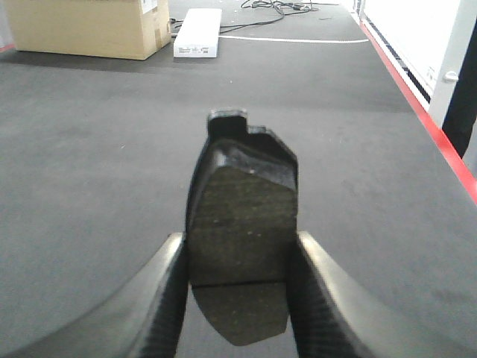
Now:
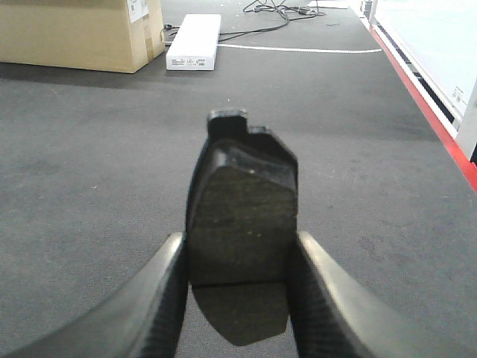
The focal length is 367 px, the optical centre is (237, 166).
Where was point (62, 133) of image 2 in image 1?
[88, 107]
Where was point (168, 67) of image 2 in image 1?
[175, 55]
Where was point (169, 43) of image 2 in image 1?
[175, 35]
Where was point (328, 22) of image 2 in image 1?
[320, 17]
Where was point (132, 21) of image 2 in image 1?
[143, 13]
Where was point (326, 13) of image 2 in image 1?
[319, 9]
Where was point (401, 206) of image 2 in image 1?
[377, 159]
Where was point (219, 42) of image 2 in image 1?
[220, 33]
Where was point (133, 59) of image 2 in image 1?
[143, 47]
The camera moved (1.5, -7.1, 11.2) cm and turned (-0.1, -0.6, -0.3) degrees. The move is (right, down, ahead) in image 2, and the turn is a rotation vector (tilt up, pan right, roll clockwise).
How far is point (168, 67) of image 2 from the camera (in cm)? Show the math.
Same point in image 1: (175, 55)
Lens distortion: small
Without the rotation = (175, 55) rotated by (0.1, 0.6, 0.3) degrees = (179, 54)
Parallax in y = 54 - 67 = -13 px
Pixels from centre = 54 - 166 = -112 px
Depth = (focal length * move down - pixels from centre * move ahead) / parallax = (367 * (-7.1) - (-112) * 11.2) / (-13) = (-2605.7 - (-1254.4)) / (-13) = -1351.3 / (-13) = 103.9 cm
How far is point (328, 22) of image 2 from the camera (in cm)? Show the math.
Same point in image 1: (320, 17)
Lens distortion: small
Without the rotation = (320, 17) rotated by (0.1, 0.6, 0.3) degrees = (325, 16)
Parallax in y = 16 - 22 = -6 px, too small to triangulate
Depth: about 156.7 cm
